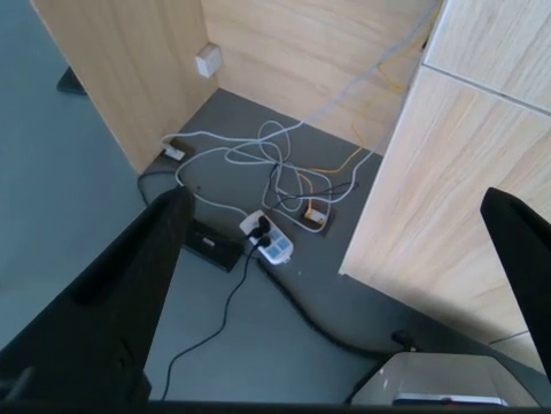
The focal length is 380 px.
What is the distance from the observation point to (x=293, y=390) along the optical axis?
89.9 cm

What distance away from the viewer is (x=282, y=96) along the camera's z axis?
3.916 ft

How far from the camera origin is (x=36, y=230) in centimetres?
109.2

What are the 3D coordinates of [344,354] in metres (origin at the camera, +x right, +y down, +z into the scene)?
(0.175, 0.368, 0.932)

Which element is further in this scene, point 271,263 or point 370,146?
point 370,146

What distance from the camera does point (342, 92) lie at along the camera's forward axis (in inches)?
41.77

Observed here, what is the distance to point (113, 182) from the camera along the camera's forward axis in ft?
3.800

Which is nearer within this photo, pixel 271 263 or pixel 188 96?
pixel 271 263

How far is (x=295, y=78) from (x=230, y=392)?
85.0 centimetres

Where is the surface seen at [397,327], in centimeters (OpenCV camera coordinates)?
(31.6, 30.9, 95.3)

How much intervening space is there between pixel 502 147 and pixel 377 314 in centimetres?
63.2

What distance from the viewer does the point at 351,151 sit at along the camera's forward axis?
1190mm

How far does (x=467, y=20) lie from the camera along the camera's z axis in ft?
1.163

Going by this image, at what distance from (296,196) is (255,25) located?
475mm

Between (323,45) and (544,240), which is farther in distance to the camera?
(323,45)

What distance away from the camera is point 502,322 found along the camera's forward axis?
782mm

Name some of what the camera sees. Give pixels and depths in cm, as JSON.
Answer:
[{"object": "power strip", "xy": [266, 239], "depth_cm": 104.2}]

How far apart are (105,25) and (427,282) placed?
2.917 feet
